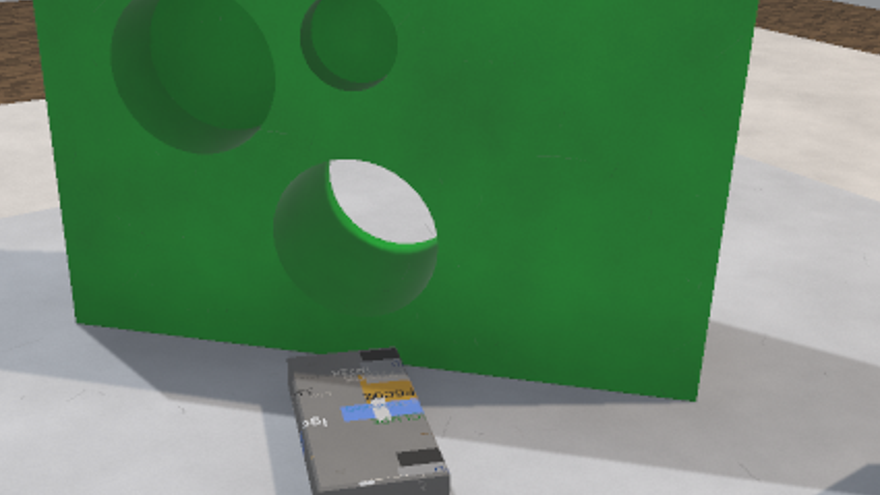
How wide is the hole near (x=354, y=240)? 5.4 cm
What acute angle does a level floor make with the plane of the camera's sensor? 66 degrees
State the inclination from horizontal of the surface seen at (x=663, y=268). 90 degrees
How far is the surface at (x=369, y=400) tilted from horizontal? 0 degrees
